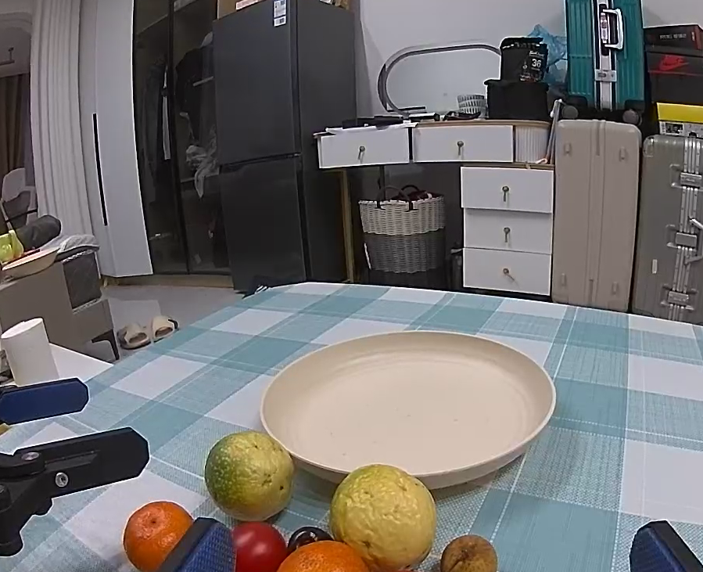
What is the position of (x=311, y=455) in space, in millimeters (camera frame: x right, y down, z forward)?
(-27, 106, 294)

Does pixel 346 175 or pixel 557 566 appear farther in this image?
pixel 346 175

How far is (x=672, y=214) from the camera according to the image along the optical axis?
154.1cm

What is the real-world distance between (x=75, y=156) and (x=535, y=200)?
129.85 inches

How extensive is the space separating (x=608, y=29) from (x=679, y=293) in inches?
42.33

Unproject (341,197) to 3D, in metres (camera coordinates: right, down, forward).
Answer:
(-0.059, -0.450, 2.415)

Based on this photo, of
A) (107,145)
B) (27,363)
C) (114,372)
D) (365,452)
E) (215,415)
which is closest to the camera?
(365,452)

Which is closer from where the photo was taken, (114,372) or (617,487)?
(617,487)

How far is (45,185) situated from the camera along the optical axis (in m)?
3.073

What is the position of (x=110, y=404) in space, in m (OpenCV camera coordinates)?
(-0.233, 0.098, 0.407)

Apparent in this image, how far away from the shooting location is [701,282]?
60.36 inches

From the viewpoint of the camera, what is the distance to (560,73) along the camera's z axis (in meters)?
1.720

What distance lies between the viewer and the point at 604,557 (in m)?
0.180

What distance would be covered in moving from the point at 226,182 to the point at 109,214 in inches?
55.64

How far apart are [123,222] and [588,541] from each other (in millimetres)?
3596

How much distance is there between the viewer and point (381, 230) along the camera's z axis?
2.113 meters

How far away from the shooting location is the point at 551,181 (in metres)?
1.745

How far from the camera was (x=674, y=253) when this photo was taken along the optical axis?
1.572 meters

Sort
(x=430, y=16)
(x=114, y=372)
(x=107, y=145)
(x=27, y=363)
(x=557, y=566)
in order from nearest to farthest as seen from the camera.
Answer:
(x=557, y=566) < (x=114, y=372) < (x=27, y=363) < (x=430, y=16) < (x=107, y=145)

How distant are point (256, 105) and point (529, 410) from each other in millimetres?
2258

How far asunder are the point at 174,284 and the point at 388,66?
192.1cm

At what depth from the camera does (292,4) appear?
1.978m

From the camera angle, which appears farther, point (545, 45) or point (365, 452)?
point (545, 45)
